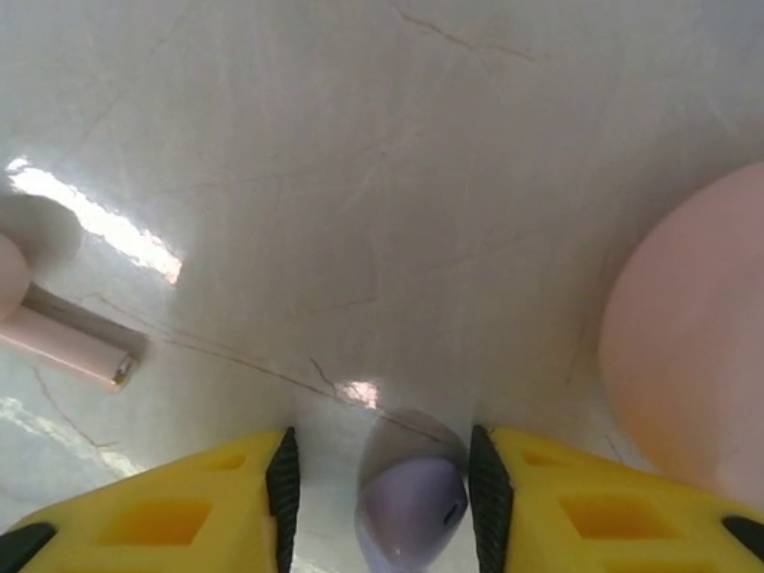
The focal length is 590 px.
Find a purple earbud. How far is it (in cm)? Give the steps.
Position in the image: (412, 506)
Edge pixels: (361, 493), (443, 545)
Span in pixels = √((443 − 361)² + (545 − 493)²) = 97 px
Physical span ≈ 1.4 cm
Distance from the camera = focal length × physical span ÷ span in pixels = 590 × 1.4 ÷ 97 = 8.5 cm
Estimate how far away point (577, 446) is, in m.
0.092
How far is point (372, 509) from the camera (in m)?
0.085
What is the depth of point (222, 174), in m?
0.076
